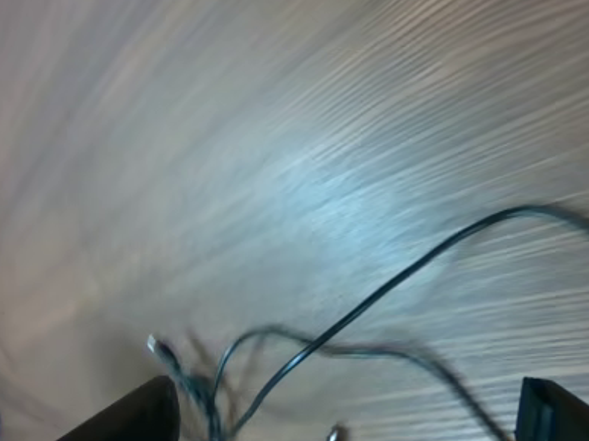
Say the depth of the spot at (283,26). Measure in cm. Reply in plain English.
The camera sees the spot at (283,26) at a depth of 25.6 cm.
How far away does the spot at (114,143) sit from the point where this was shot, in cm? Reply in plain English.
The camera is separated from the spot at (114,143) by 39.7 cm.
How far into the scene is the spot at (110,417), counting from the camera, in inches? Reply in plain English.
From where the picture was taken, the spot at (110,417) is about 3.0 in away.
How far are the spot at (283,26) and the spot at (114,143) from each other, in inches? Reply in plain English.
The spot at (283,26) and the spot at (114,143) sit about 7.7 in from each other.
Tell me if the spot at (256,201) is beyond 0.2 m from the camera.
yes
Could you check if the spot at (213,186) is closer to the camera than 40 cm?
yes
